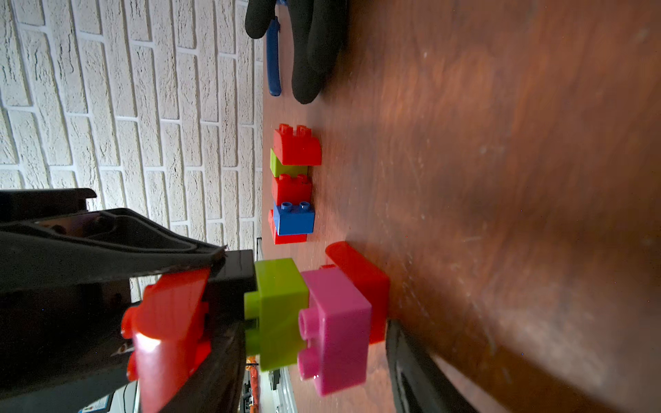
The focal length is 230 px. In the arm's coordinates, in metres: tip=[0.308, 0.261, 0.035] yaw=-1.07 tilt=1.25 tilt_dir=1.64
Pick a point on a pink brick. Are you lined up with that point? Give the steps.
Pink brick: at (336, 329)
Spot straight below the gripper: (320, 334)
Gap right in the picture ≈ 0.016 m
Gap up in the picture ≈ 0.011 m
Picture right, in the arm's axes = (cos(yaw), sin(yaw)) = (cos(-1.07), sin(-1.07)) = (0.480, -0.877)
Picture up, in the arm's axes = (-sin(yaw), cos(yaw)) = (0.877, 0.480)
Move = gap right * picture right + gap up * picture up = 0.016 * (0.480, -0.877) + 0.011 * (0.877, 0.480) = (0.017, -0.009) m
New position = tip + move = (0.308, 0.261) + (0.017, -0.009) = (0.325, 0.252) m
Distance to move = sqrt(0.017^2 + (-0.009)^2) = 0.019 m
Lined up (within 0.02 m)? 0.019 < 0.02, so yes
